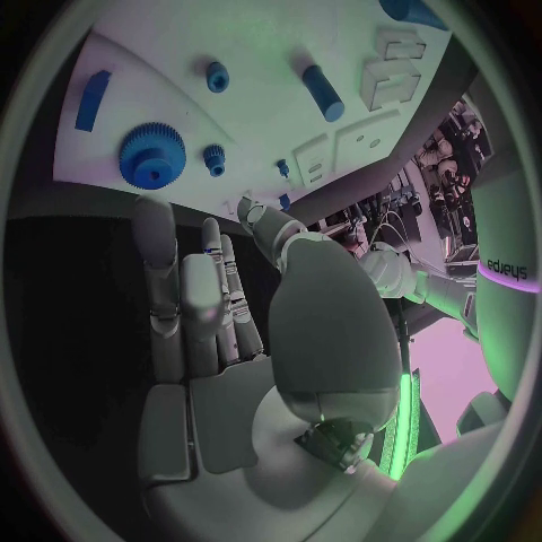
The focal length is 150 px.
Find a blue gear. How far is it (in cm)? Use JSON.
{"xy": [213, 157], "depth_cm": 13.4}
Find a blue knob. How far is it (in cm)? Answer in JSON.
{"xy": [332, 112], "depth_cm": 7.9}
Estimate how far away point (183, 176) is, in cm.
15.4
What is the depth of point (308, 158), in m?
0.202
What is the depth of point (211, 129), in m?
0.115
